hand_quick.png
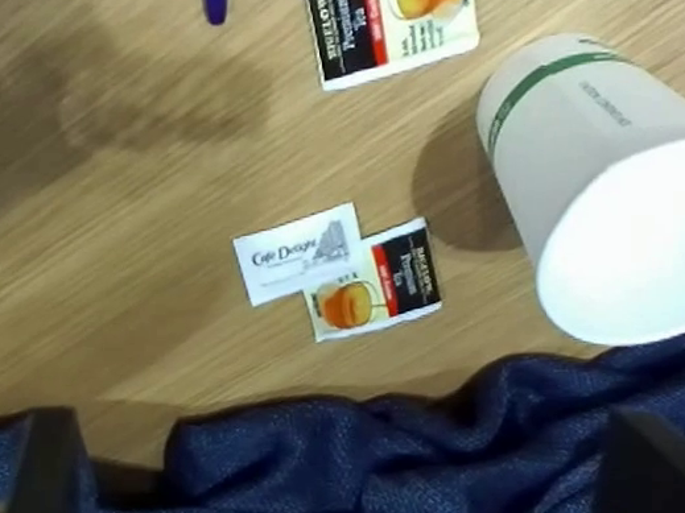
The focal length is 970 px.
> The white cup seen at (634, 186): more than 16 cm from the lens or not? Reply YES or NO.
YES
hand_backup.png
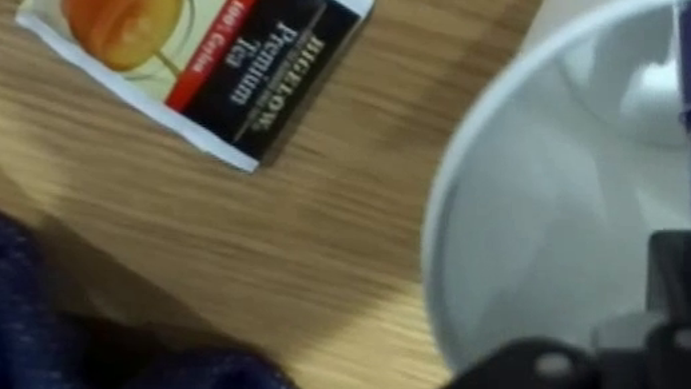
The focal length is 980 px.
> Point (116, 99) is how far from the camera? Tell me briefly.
It's roughly 24.6 cm from the lens.
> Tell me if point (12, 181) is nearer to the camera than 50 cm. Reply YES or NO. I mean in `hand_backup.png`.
YES
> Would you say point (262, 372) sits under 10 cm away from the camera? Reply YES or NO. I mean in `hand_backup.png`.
NO
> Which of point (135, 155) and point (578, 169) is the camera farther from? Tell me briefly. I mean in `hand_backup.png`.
Point (135, 155) is the farther one.
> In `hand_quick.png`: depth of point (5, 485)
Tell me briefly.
It's 47.0 cm away.
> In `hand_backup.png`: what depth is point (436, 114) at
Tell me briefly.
Estimated at 23.0 cm.
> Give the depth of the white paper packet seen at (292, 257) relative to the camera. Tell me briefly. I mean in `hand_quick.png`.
45.4 cm or so.
